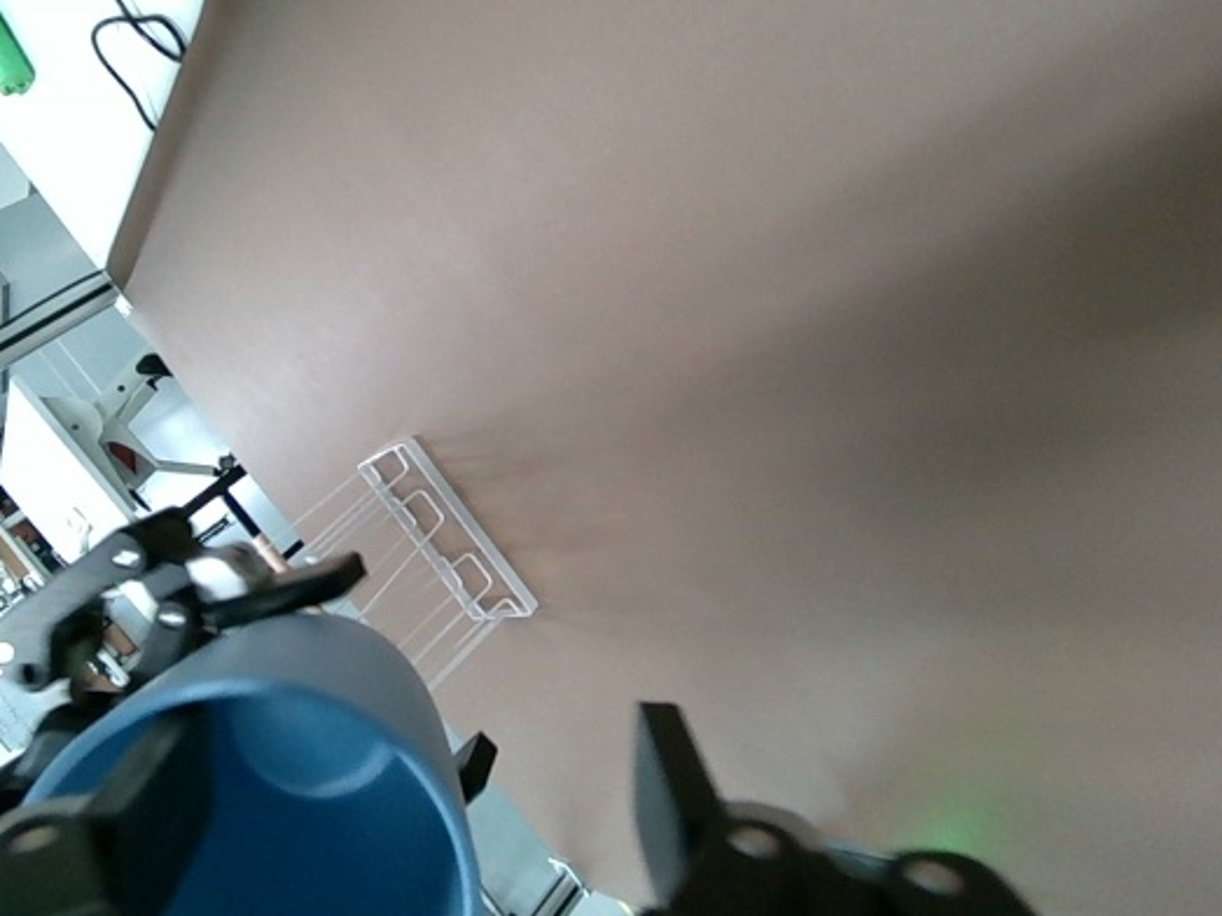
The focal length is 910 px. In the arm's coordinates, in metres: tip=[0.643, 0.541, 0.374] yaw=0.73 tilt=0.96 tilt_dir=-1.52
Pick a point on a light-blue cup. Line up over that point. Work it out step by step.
Light-blue cup: at (337, 856)
Going straight down, the gripper lands at: (1066, 50)
Gap right in the picture: about -0.020 m
Gap up in the picture: about -0.071 m
Picture right, in the arm's axes = (cos(yaw), sin(yaw)) = (cos(0.73), sin(0.73)) = (0.745, 0.667)
Picture up, in the arm's axes = (-sin(yaw), cos(yaw)) = (-0.667, 0.745)
Move = gap right * picture right + gap up * picture up = -0.020 * (0.745, 0.667) + (-0.071) * (-0.667, 0.745) = (0.032, -0.066) m
New position = tip + move = (0.643, 0.541) + (0.032, -0.066) = (0.675, 0.475) m
Distance to move = sqrt(0.032^2 + (-0.066)^2) = 0.073 m
Already lined up (within 0.02 m)? 0.073 >= 0.02, so no
